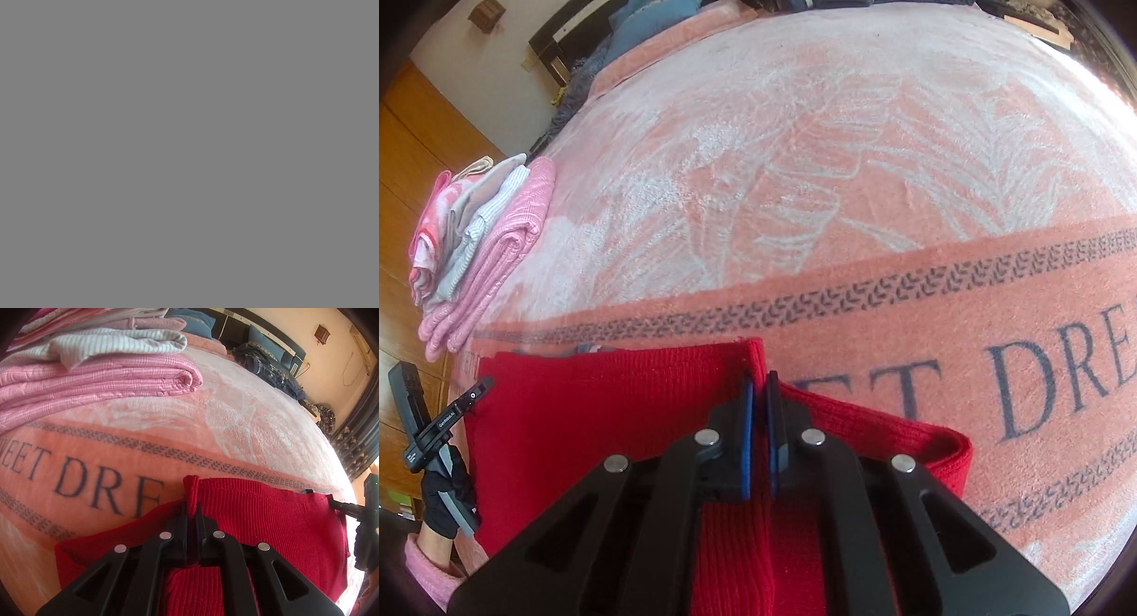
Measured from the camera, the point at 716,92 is 11.1 in away.
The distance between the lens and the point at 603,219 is 9.6 in.
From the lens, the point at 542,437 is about 6.0 in away.
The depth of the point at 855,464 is 2.6 in.
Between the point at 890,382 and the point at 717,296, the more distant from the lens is the point at 717,296.
